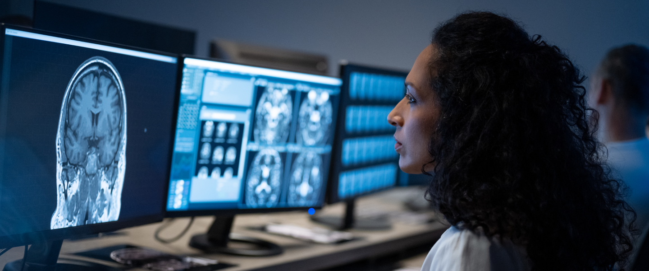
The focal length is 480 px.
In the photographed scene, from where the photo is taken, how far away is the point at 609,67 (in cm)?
191

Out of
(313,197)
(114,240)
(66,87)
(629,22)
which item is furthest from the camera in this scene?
(629,22)

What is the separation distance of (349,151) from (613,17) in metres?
1.78

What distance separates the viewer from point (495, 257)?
709 mm

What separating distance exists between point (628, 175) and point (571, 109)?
40.9 inches

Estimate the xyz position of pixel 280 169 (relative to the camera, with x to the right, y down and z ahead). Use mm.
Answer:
(-131, 101, 1421)

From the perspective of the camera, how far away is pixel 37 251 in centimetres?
93

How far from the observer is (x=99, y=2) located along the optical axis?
243 cm

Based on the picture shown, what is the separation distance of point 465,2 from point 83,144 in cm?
251

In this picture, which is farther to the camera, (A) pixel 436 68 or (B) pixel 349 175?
(B) pixel 349 175

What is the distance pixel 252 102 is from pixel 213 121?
0.13 metres

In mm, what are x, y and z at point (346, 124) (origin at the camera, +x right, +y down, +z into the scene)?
(76, -36, 1631)

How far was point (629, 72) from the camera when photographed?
185 cm

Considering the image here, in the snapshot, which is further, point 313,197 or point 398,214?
point 398,214

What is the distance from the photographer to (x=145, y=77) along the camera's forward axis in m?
1.04

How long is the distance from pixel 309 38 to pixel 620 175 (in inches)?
90.5

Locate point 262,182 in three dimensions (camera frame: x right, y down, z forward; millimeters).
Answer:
(-179, 134, 1376)

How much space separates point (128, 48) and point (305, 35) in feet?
8.46

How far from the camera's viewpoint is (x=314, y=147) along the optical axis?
152 centimetres

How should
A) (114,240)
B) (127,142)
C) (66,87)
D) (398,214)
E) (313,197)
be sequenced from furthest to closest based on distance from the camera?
(398,214)
(313,197)
(114,240)
(127,142)
(66,87)

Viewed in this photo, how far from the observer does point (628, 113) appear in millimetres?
1844

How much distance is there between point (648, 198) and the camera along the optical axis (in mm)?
1619

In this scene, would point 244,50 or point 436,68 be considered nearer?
point 436,68
